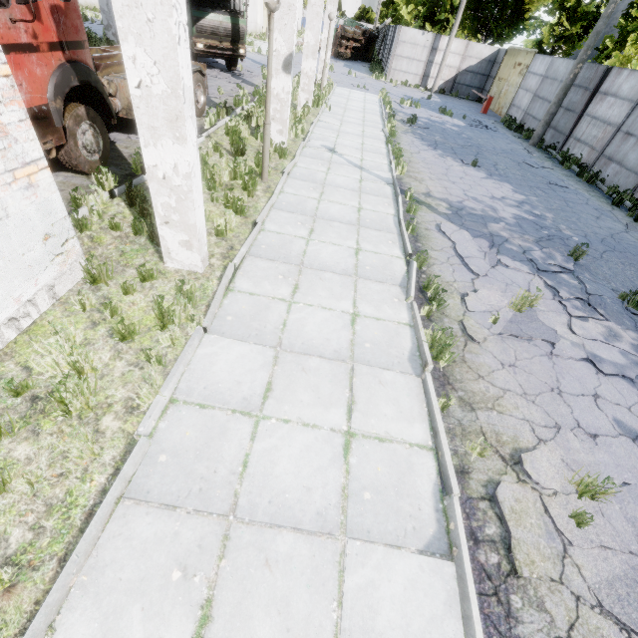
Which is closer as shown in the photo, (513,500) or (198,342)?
(513,500)

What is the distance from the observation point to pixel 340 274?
573 centimetres

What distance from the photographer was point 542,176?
42.8 ft

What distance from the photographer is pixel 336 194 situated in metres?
8.24

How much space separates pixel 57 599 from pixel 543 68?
2912 cm

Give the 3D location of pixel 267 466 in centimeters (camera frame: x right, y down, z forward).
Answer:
(-51, 145, 315)

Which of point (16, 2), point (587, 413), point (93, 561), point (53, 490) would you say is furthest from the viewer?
point (16, 2)

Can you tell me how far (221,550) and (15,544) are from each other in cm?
154

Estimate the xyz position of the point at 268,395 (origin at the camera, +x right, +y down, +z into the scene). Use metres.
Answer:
(-0.59, 0.89, 3.72)

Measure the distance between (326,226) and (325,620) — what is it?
6.24 metres

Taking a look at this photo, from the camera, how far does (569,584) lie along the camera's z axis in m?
2.84

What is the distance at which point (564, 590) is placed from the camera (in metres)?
2.80

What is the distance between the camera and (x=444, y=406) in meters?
3.90

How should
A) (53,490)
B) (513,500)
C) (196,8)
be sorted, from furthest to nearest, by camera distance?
(196,8) > (513,500) > (53,490)

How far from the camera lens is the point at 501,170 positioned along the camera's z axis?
1270 cm

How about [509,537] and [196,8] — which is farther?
[196,8]

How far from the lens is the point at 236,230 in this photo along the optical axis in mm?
6230

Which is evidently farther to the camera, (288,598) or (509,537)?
(509,537)

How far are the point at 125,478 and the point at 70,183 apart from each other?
21.4 feet

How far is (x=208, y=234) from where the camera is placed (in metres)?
5.97

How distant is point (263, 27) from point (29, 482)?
58955mm

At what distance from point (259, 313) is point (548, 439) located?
160 inches

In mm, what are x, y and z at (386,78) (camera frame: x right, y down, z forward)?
(5952, -21296, 28219)
